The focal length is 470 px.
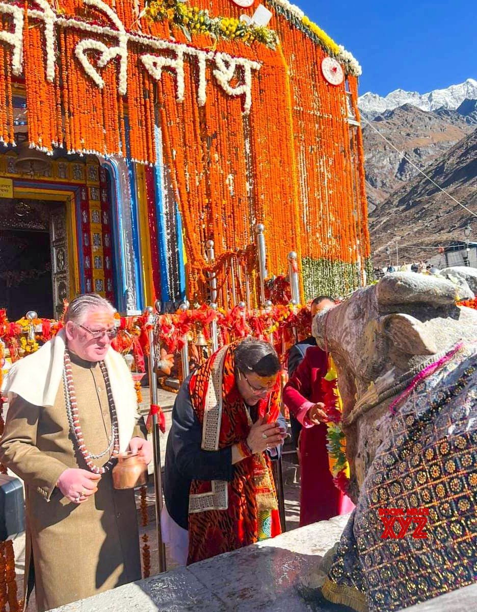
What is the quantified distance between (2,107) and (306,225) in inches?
188

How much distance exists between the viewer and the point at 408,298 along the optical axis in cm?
121

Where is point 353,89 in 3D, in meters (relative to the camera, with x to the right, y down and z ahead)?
(2.18, -4.10, 8.95)

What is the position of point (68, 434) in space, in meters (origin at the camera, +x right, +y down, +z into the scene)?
(-0.78, 0.59, 2.15)

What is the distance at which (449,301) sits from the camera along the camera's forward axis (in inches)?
49.1

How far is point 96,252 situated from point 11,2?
4.98 meters

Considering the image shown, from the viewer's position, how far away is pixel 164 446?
4.82 meters

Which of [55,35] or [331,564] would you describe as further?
[55,35]

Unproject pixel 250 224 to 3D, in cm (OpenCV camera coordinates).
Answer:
(19, -124, 720)

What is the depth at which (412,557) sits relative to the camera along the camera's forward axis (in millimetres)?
1124

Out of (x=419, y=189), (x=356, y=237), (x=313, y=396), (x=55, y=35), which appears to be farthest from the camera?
(x=419, y=189)

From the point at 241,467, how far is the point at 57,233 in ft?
31.4

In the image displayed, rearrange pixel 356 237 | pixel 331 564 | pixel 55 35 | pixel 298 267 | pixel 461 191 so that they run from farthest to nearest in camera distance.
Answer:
1. pixel 461 191
2. pixel 356 237
3. pixel 298 267
4. pixel 55 35
5. pixel 331 564

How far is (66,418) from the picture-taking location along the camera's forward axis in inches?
84.4

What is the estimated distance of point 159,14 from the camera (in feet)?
21.7

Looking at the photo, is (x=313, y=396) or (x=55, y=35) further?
(x=55, y=35)

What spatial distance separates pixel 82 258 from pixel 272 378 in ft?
27.8

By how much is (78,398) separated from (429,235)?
147 feet

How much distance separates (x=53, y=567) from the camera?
211 cm

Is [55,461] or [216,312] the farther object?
[216,312]

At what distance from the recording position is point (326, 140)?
8.33 meters

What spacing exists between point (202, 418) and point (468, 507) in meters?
1.33

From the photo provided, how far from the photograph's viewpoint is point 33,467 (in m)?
1.98
